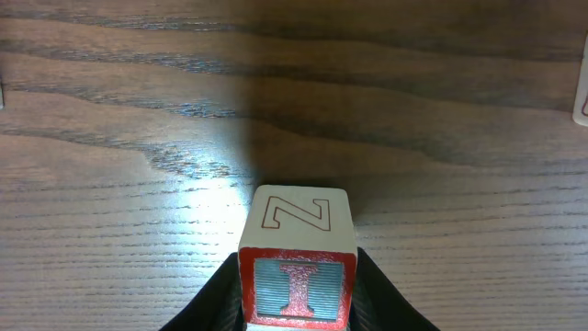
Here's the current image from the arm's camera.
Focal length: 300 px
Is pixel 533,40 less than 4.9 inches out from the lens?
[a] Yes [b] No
a
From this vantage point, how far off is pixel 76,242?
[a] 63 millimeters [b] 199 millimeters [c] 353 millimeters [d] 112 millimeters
d
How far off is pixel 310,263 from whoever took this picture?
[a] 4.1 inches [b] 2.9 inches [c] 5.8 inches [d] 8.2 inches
b
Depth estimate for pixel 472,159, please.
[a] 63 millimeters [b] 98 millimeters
b
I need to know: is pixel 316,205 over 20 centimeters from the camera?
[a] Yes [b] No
b
